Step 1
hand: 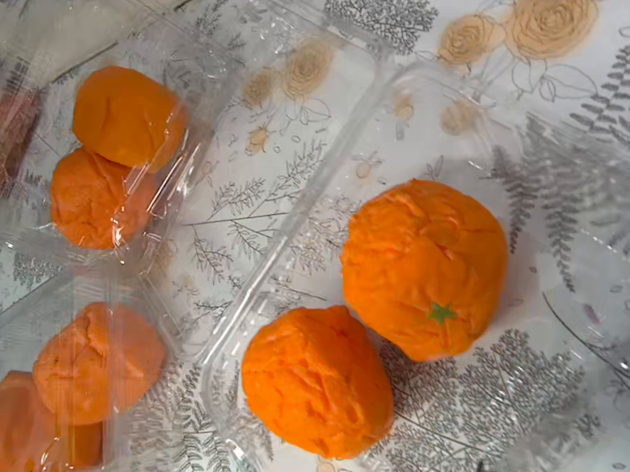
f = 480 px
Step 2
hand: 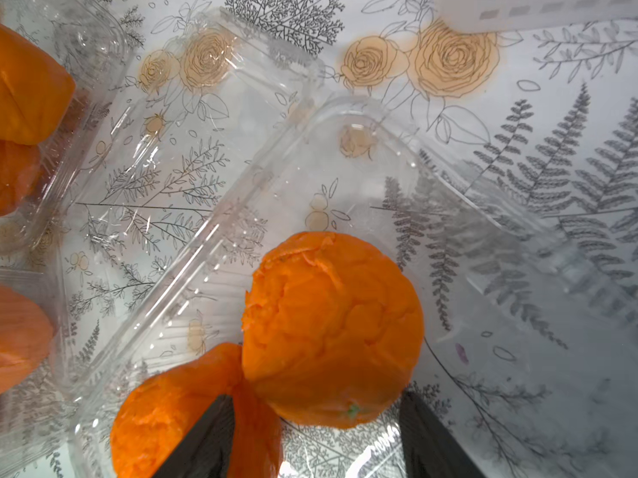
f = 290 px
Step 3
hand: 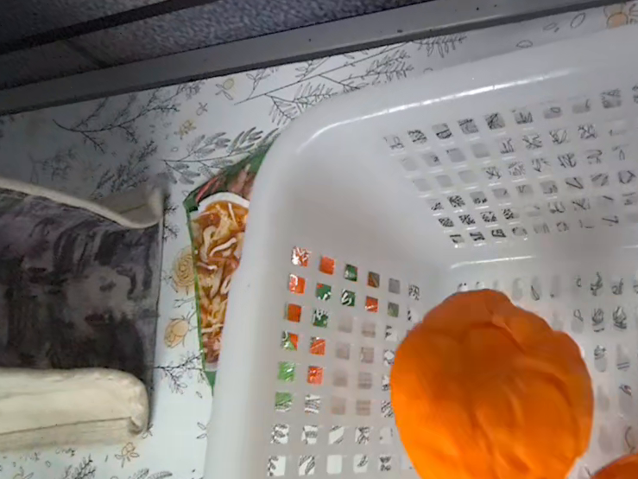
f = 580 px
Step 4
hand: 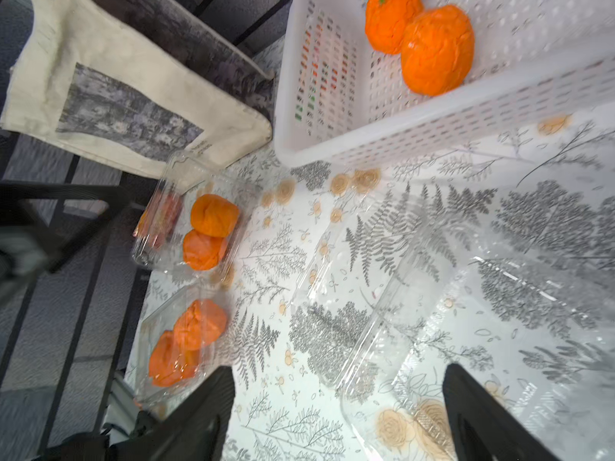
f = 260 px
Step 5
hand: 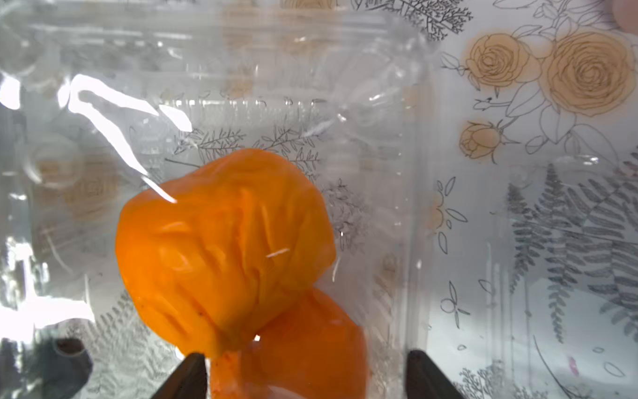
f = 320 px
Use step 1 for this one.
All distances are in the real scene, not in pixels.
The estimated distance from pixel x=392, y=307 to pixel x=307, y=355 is 36 mm.
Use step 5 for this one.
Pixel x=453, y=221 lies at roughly 167 mm from the camera.
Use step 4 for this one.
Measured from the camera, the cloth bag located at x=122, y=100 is 430 mm away.
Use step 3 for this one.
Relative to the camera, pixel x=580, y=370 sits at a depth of 177 mm.
